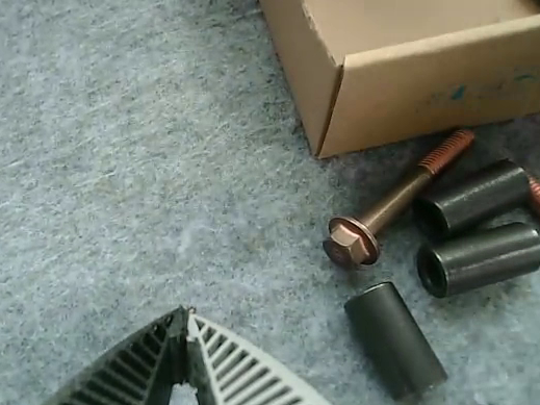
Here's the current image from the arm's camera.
- width of the sleeves in scene: 0.7 inches
- depth to the bolt: 6.5 inches
